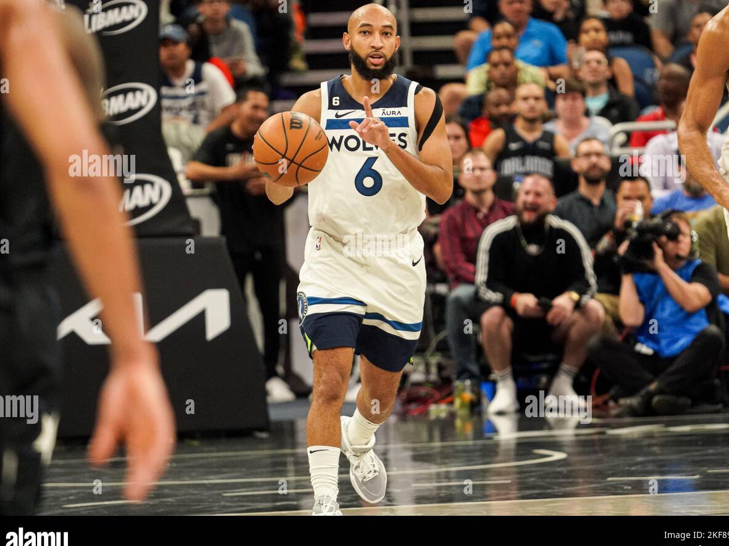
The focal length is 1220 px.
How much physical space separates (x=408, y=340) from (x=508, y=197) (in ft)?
18.9

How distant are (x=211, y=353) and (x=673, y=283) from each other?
3.75 m

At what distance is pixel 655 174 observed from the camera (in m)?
11.3

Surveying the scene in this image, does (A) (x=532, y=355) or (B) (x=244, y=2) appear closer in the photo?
(A) (x=532, y=355)

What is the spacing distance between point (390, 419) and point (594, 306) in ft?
6.62

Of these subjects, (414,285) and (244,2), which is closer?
(414,285)

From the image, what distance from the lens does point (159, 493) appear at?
23.4ft

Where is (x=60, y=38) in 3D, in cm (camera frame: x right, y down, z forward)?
(-57, -44, 229)

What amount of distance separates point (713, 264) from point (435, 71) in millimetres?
6364

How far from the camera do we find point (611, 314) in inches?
426

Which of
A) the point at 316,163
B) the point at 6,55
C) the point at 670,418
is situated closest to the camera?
the point at 6,55

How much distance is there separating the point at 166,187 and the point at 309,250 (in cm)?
333

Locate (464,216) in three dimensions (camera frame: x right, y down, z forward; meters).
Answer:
(0.91, -0.51, 11.06)

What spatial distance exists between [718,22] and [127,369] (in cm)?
409

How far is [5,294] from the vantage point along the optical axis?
2378 mm

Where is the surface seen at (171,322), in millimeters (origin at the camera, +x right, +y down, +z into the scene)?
(-1447, 375, 9146)

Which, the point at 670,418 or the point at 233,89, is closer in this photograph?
the point at 670,418

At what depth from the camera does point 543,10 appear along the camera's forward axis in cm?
1439

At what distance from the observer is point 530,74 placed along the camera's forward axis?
514 inches

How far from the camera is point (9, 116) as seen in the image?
7.73ft

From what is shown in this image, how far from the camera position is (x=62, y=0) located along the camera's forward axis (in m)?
8.77

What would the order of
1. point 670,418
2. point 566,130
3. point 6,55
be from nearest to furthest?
point 6,55, point 670,418, point 566,130

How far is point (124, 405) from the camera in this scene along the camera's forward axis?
201 cm
